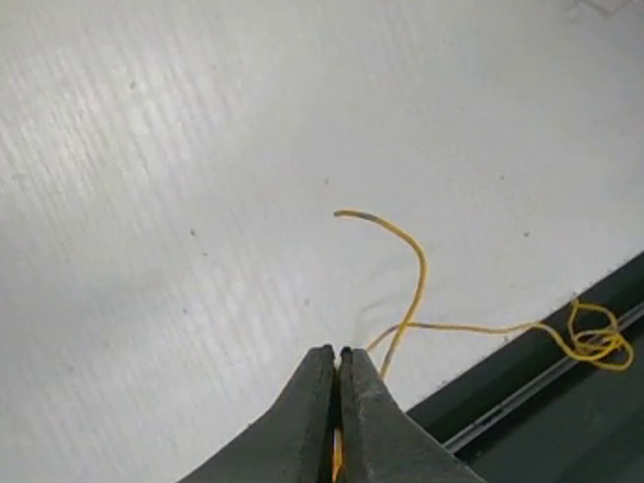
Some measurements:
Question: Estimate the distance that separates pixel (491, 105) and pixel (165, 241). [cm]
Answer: Roughly 14.6 cm.

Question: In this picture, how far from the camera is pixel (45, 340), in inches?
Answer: 8.8 in or so.

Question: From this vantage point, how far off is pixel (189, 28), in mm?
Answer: 236 mm, roughly.

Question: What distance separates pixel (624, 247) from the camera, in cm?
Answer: The depth is 35.0 cm.

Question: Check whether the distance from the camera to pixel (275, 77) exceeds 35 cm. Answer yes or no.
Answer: no

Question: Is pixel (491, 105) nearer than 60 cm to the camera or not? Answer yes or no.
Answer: yes

